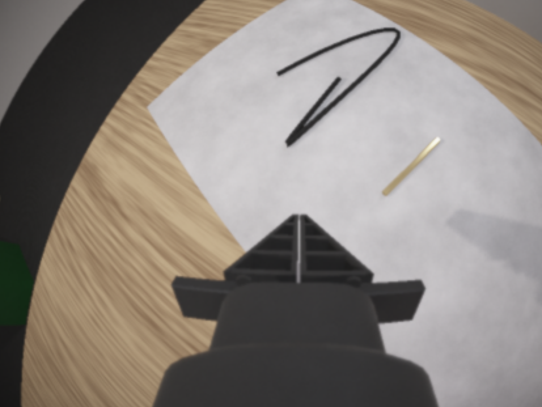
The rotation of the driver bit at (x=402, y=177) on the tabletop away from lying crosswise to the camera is 39 degrees.
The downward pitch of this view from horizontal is 70 degrees.
